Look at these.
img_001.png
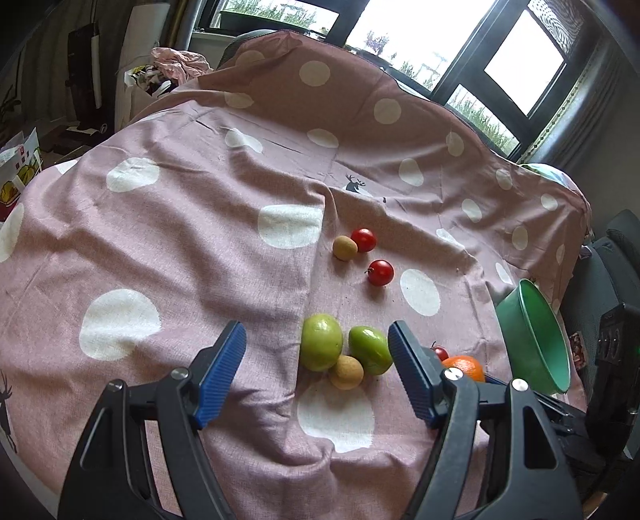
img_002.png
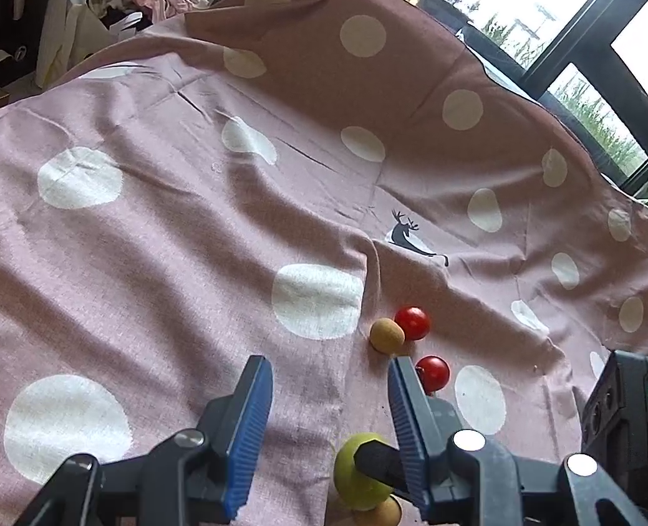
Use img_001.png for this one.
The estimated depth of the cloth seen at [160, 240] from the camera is 18.3 cm.
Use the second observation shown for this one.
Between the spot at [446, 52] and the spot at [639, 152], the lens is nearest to the spot at [446, 52].
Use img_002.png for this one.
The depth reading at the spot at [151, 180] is 26.3 cm.
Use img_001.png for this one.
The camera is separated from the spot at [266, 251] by 20.9 cm.
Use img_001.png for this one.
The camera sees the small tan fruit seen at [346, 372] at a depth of 16.4 cm.
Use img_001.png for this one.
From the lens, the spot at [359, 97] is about 45.6 cm away.
